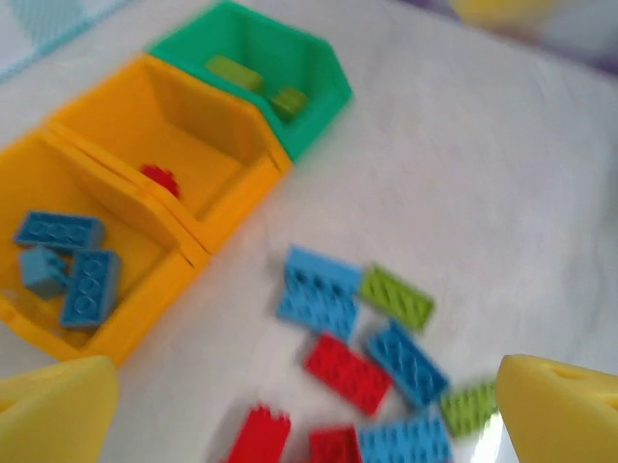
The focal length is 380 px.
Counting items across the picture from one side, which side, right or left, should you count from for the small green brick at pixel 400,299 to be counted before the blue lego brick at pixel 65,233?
right
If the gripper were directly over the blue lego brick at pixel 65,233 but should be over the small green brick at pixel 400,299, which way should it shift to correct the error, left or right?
right
